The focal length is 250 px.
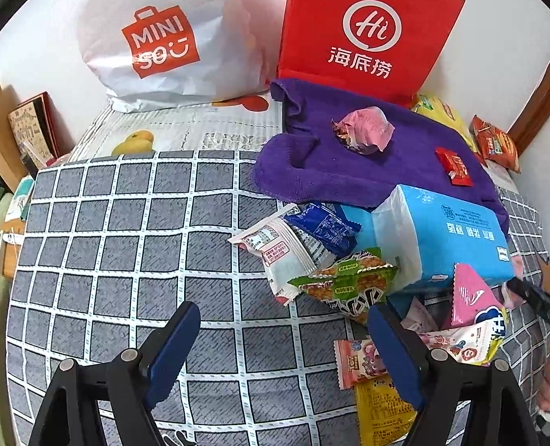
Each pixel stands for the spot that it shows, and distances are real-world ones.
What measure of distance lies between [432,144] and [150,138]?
428mm

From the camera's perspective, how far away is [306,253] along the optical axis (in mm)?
187

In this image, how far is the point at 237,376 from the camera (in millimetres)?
144

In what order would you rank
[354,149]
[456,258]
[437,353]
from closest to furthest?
[437,353], [456,258], [354,149]

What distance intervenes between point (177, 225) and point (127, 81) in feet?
0.768

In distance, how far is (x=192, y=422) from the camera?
0.118 metres

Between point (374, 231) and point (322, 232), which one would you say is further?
point (374, 231)

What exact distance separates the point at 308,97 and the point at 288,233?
246 millimetres

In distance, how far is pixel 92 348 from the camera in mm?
132

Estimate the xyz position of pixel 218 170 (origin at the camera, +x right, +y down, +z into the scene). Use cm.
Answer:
(-5.5, -5.3, 23.5)

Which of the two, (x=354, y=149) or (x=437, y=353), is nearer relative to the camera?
(x=437, y=353)

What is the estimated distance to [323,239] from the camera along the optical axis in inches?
7.06

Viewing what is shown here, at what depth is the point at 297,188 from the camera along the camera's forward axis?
209mm

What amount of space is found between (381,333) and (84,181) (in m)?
0.288

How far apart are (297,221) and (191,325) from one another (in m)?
0.110

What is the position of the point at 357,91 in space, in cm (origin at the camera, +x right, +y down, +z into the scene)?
(12.5, -20.7, 32.5)

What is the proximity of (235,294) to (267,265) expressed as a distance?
1.34 inches

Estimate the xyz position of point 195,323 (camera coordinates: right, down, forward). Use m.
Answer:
(-0.036, 0.045, 0.101)

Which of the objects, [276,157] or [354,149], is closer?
[276,157]

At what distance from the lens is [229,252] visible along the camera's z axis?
0.196 metres

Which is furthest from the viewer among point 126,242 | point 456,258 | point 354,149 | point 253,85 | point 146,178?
point 253,85

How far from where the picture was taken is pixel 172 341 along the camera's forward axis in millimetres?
78

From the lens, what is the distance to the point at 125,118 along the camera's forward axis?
0.940 ft
